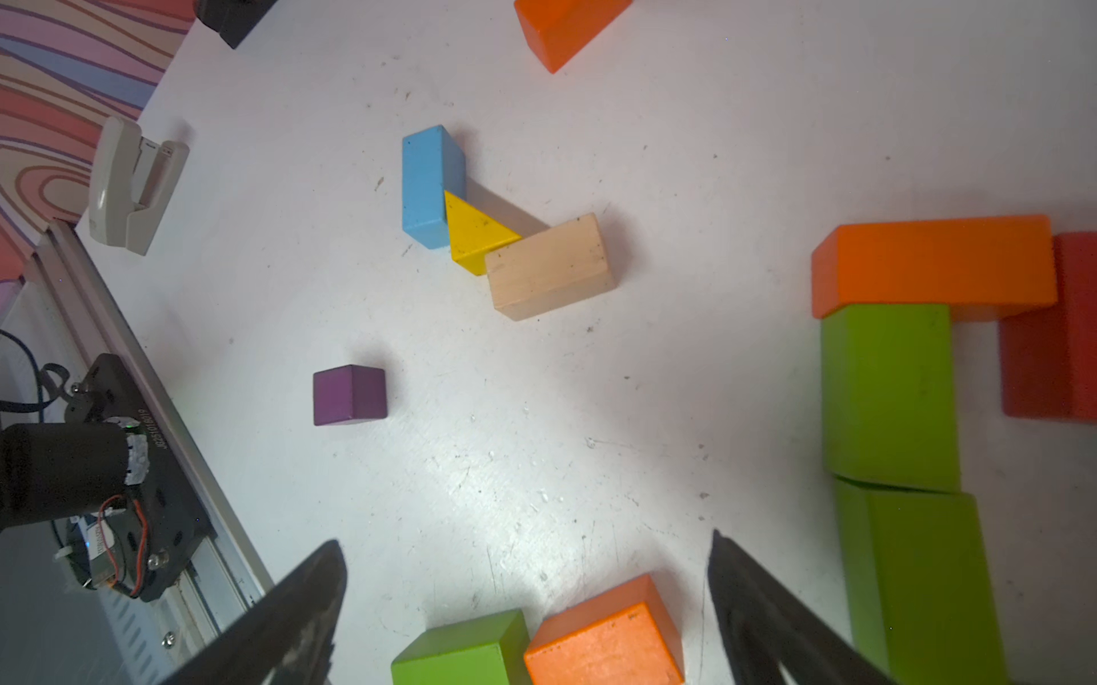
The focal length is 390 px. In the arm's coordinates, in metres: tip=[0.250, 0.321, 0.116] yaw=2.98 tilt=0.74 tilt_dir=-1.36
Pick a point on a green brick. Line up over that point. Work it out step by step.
Green brick: at (461, 649)
Going straight down, the gripper lands at: (599, 495)
Gap right in the image ≈ -0.062 m
Gap up in the image ≈ -0.063 m
Image right, in the arm's axes = (cos(yaw), sin(yaw)) = (cos(2.98), sin(2.98)) = (-0.987, 0.161)
Image up, in the arm's axes = (-sin(yaw), cos(yaw)) = (-0.161, -0.987)
Move = gap right × image right + gap up × image up = -0.062 × (-0.987, 0.161) + (-0.063) × (-0.161, -0.987) = (0.071, 0.052) m
New position = tip + move = (0.250, 0.321) + (0.071, 0.052) = (0.321, 0.373) m
Length of the move = √(0.071² + 0.052²) = 0.088 m
Already lined up (within 0.02 m)? 0.088 ≥ 0.02, so no
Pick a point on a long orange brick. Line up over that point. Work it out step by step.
Long orange brick: at (931, 267)
Going straight down, the gripper lands at: (599, 495)
Gap right in the image ≈ 0.130 m
Gap up in the image ≈ 0.086 m
Image right, in the arm's axes = (cos(yaw), sin(yaw)) = (cos(2.98), sin(2.98)) = (-0.987, 0.161)
Image up, in the arm's axes = (-sin(yaw), cos(yaw)) = (-0.161, -0.987)
Move = gap right × image right + gap up × image up = 0.130 × (-0.987, 0.161) + 0.086 × (-0.161, -0.987) = (-0.142, -0.064) m
New position = tip + move = (0.250, 0.321) + (-0.142, -0.064) = (0.108, 0.257) m
Length of the move = √((-0.142)² + (-0.064)²) = 0.156 m
Already lined up (within 0.02 m)? 0.156 ≥ 0.02, so no
